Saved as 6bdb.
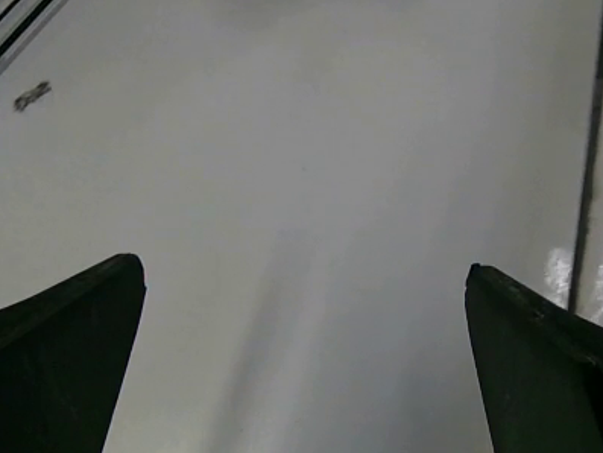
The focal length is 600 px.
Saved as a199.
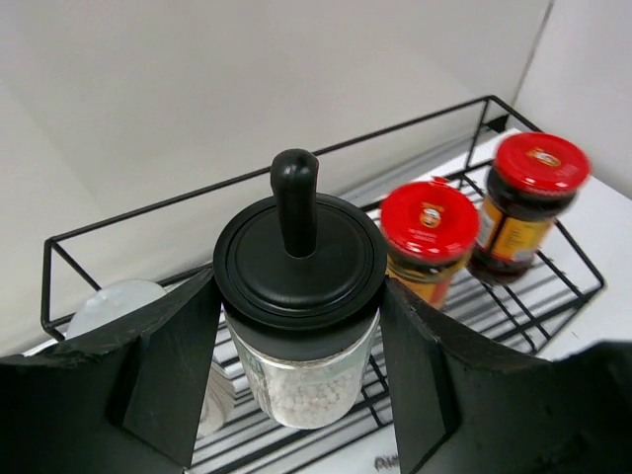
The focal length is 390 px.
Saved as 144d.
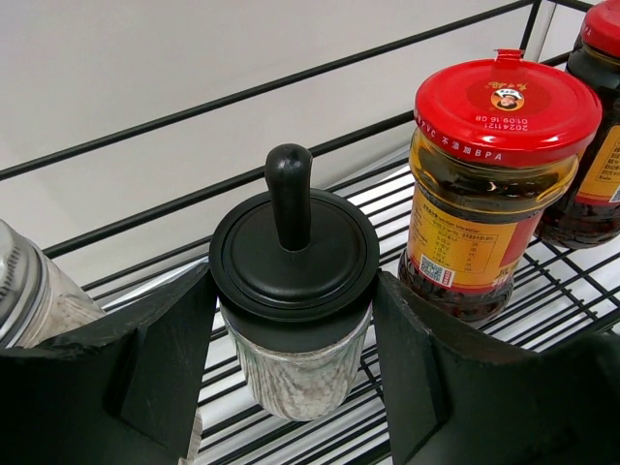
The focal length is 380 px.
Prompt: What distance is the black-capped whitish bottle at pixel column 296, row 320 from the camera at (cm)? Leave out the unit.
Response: 11.4

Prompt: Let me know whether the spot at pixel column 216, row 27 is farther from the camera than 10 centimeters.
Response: yes

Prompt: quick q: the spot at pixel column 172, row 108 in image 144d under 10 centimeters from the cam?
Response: no

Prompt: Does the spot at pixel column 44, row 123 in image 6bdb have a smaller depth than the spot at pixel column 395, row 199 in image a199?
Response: no

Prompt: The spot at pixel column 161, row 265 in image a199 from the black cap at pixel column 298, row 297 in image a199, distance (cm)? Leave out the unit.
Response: 48.7

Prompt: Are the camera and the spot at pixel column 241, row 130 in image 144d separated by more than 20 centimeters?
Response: yes

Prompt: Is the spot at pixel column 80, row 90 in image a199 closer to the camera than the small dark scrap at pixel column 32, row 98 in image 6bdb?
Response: yes

